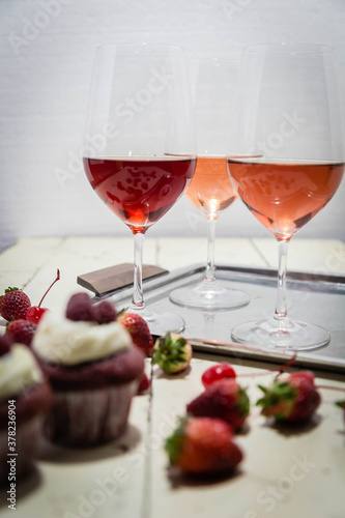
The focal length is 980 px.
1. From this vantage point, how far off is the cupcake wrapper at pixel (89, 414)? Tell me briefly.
Roughly 21.5 inches from the viewpoint.
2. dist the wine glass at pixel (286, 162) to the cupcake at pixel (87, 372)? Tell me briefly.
My estimate is 9.0 inches.
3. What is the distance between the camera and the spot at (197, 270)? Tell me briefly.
Depth: 39.1 inches.
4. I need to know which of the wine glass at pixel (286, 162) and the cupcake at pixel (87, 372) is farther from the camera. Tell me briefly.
Farther: the wine glass
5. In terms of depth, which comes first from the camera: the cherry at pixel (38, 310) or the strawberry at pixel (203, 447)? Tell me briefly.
The strawberry sits closer.
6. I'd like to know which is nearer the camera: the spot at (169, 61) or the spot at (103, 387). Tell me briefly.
The spot at (103, 387), I think.
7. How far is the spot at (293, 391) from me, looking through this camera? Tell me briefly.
I'd say 22.1 inches.
